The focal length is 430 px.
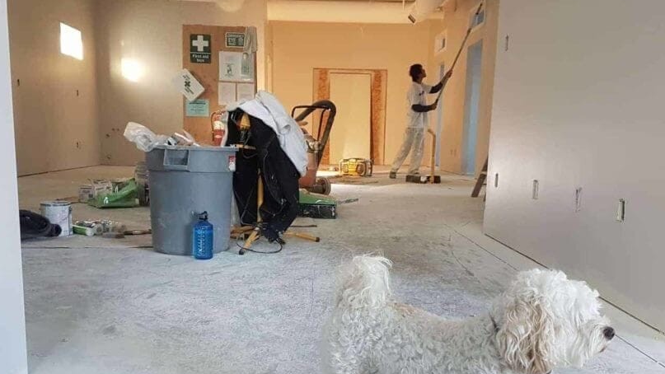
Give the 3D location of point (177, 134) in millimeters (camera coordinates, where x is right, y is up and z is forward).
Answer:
(-961, 327, 2635)

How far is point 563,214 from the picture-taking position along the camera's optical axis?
92.4 inches

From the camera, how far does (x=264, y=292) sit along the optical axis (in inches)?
82.4

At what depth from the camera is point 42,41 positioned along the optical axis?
21.0ft

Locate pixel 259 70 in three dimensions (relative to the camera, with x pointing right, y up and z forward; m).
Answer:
(-1.41, 2.25, 8.11)

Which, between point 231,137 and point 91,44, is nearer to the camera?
point 231,137

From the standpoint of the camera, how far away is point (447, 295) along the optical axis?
6.86ft

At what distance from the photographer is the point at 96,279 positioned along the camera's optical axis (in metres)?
2.23

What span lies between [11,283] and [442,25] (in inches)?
372

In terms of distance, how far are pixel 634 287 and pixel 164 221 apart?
97.0 inches

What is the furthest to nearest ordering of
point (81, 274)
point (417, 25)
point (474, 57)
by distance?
point (417, 25) > point (474, 57) > point (81, 274)

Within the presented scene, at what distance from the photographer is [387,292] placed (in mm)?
1124

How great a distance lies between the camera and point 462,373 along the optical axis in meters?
0.94

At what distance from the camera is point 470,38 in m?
7.28

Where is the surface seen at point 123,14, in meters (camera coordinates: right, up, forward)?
(-3.97, 3.28, 7.98)

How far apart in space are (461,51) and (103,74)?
266 inches

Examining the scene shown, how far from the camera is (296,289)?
2.15 meters

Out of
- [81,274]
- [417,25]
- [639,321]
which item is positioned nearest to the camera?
[639,321]

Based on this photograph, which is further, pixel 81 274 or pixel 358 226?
pixel 358 226

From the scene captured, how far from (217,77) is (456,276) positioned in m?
6.55

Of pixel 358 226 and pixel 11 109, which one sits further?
pixel 358 226

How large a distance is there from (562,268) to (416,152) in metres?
4.92

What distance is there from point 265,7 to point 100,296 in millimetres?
6950
